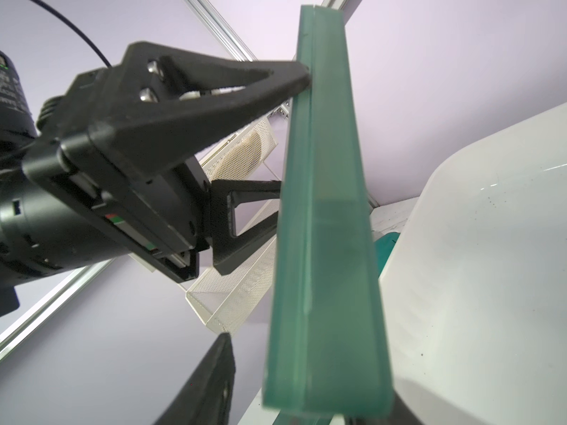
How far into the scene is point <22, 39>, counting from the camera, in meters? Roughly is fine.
0.48 m.

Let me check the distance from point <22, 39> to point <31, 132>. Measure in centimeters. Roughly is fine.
59 cm.

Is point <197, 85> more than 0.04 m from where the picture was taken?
Yes.

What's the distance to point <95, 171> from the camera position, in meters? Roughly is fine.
0.08 m.

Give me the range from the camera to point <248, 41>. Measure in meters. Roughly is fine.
0.61 m.

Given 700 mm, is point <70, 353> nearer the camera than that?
Yes.

